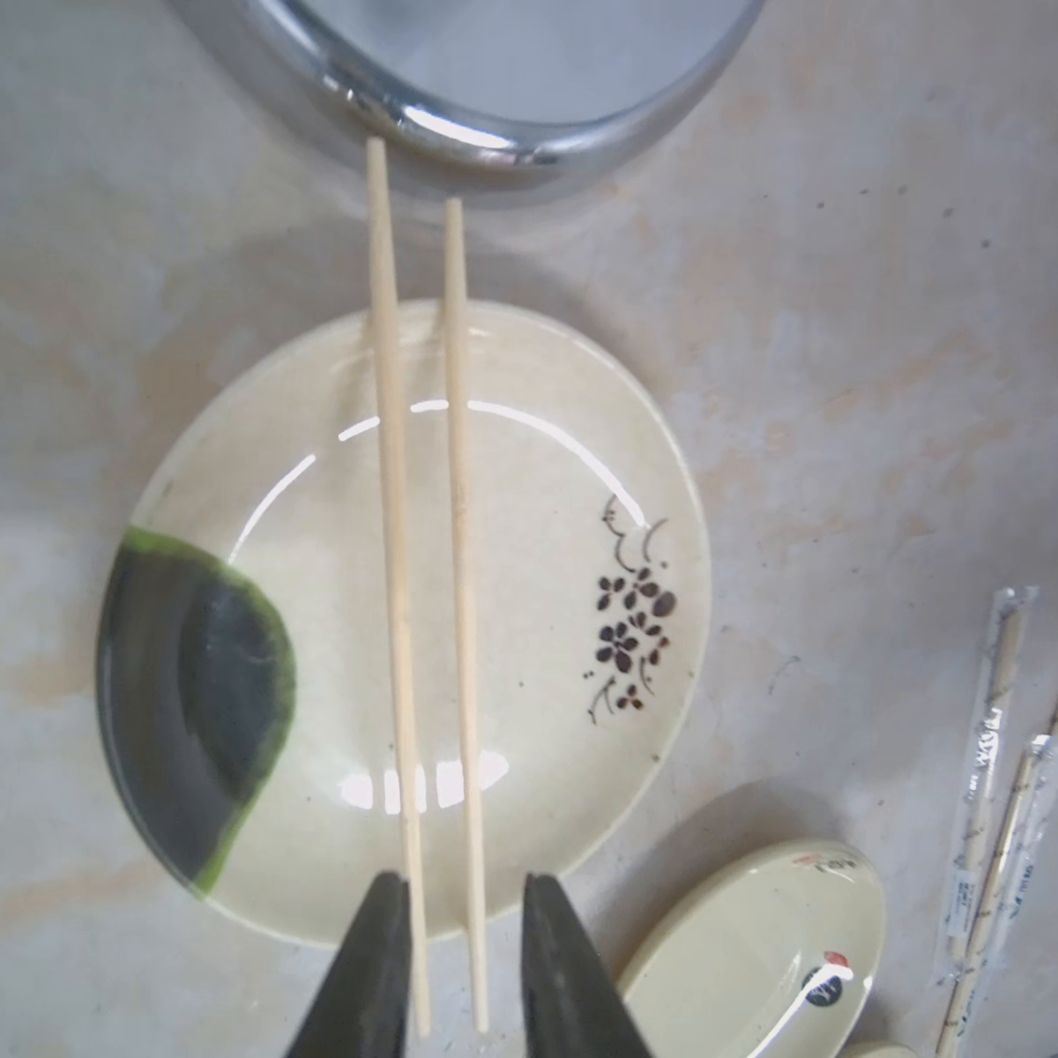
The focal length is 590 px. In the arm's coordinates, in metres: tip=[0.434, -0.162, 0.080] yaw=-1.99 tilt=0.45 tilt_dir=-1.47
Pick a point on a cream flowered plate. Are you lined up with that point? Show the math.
Cream flowered plate: at (545, 732)
Spot straight below the gripper: (354, 713)
Error right in the picture: about 0.056 m
Error up in the picture: about -0.018 m
Picture right, in the arm's axes = (cos(yaw), sin(yaw)) = (cos(-1.99), sin(-1.99)) = (-0.407, -0.913)
Picture up, in the arm's axes = (-sin(yaw), cos(yaw)) = (0.913, -0.407)
Move = error right * picture right + error up * picture up = 0.056 * (-0.407, -0.913) + (-0.018) * (0.913, -0.407) = (-0.039, -0.044) m
New position = tip + move = (0.434, -0.162) + (-0.039, -0.044) = (0.395, -0.206) m
Distance to move = sqrt((-0.039)^2 + (-0.044)^2) = 0.059 m
Lined up (within 0.02 m)? 0.059 >= 0.02, so no
